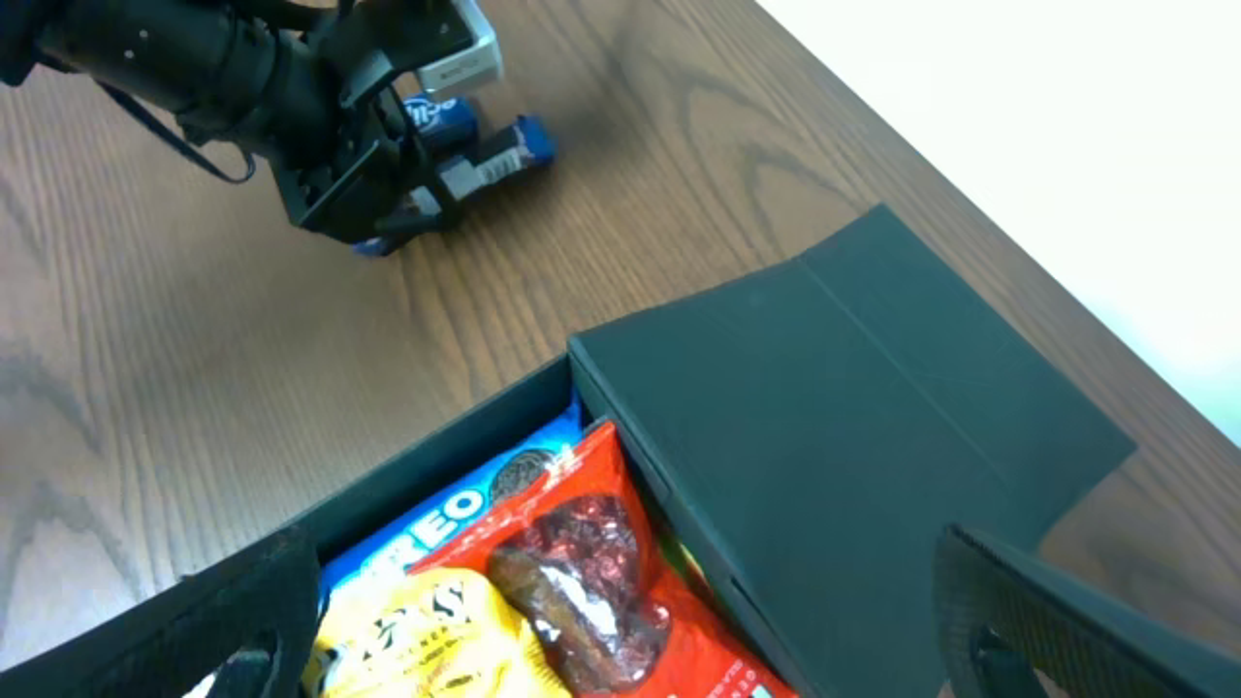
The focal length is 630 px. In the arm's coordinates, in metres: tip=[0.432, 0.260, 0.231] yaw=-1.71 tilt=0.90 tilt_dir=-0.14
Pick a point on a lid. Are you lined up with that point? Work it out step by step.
Lid: pixel (846, 415)
Spot straight below the gripper: (615, 630)
Offset right in the image ≈ 0.121 m
Offset up in the image ≈ 0.104 m
Image right, in the arm's axes = (cos(yaw), sin(yaw)) = (cos(-1.71), sin(-1.71)) = (-0.139, -0.990)
Image up, in the arm's axes = (-sin(yaw), cos(yaw)) = (0.990, -0.139)
Move = offset right * image right + offset up * image up = 0.121 * (-0.139, -0.990) + 0.104 * (0.990, -0.139) = (0.086, -0.134) m
New position = tip + move = (0.432, 0.260) + (0.086, -0.134) = (0.518, 0.126) m
Length of the move = sqrt(0.086^2 + (-0.134)^2) = 0.159 m
Lined up (within 0.02 m)? 0.159 >= 0.02, so no
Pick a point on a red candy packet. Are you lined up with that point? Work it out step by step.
Red candy packet: pixel (563, 549)
Spot straight below the gripper: (615, 630)
Offset right in the image ≈ -0.023 m
Offset up in the image ≈ 0.031 m
Image right, in the arm's axes = (cos(yaw), sin(yaw)) = (cos(-1.71), sin(-1.71)) = (-0.139, -0.990)
Image up, in the arm's axes = (-sin(yaw), cos(yaw)) = (0.990, -0.139)
Move = offset right * image right + offset up * image up = -0.023 * (-0.139, -0.990) + 0.031 * (0.990, -0.139) = (0.034, 0.018) m
New position = tip + move = (0.432, 0.260) + (0.034, 0.018) = (0.466, 0.278) m
Length of the move = sqrt(0.034^2 + 0.018^2) = 0.038 m
Lined up (within 0.02 m)? 0.038 >= 0.02, so no
